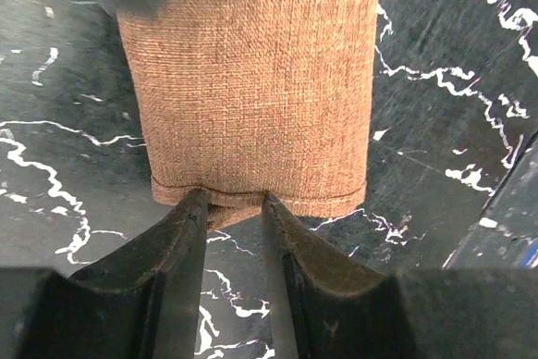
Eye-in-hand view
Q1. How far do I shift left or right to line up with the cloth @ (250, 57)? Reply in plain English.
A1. The horizontal offset in the image from the tool tip to the cloth @ (250, 57) is 0.2 in right.

